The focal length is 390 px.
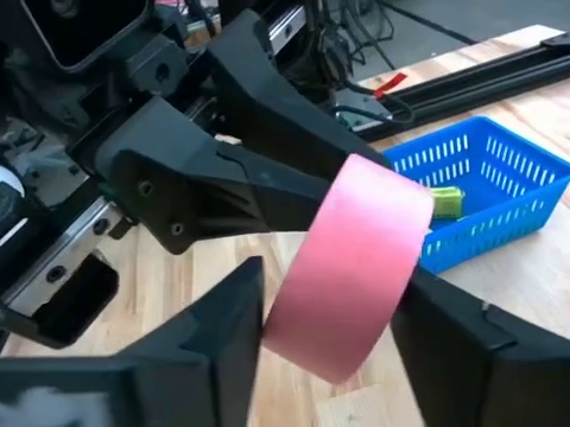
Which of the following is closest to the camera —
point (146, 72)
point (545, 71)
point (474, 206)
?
point (146, 72)

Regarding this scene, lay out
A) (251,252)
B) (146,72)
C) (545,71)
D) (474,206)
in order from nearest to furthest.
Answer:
(146,72)
(474,206)
(251,252)
(545,71)

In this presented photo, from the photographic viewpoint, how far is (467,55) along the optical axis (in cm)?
57.6

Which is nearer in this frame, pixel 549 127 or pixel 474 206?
pixel 474 206

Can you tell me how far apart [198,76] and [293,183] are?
5.0cm

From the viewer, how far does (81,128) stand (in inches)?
4.83

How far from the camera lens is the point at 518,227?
11.07 inches

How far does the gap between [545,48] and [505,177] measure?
0.938 ft

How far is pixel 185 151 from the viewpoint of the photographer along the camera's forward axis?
0.395ft

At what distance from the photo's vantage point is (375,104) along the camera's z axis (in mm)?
475

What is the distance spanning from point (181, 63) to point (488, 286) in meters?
0.256

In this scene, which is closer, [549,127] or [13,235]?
[13,235]

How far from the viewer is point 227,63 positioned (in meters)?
0.113

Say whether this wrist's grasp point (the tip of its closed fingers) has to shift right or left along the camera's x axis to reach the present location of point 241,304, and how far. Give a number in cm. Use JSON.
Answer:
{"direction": "left", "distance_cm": 2.2}

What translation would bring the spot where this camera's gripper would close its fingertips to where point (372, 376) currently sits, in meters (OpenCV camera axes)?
(0.043, 0.088, 0.141)

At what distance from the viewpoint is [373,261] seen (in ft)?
0.280

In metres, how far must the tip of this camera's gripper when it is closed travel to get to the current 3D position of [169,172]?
0.059

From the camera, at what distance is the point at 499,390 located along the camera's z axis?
0.061 metres

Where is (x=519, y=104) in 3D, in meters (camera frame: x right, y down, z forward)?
(0.274, -0.127, 0.442)

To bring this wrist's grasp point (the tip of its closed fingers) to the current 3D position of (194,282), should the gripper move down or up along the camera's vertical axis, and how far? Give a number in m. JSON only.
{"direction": "down", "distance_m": 0.046}

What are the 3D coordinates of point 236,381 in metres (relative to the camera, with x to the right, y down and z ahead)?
(-0.009, 0.033, 0.075)

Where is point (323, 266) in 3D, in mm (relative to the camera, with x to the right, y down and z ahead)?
(9, 12, 86)

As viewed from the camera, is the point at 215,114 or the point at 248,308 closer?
the point at 248,308

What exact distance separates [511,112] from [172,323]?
0.481m

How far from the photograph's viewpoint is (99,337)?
34.1 centimetres

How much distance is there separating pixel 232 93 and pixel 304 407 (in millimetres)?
207
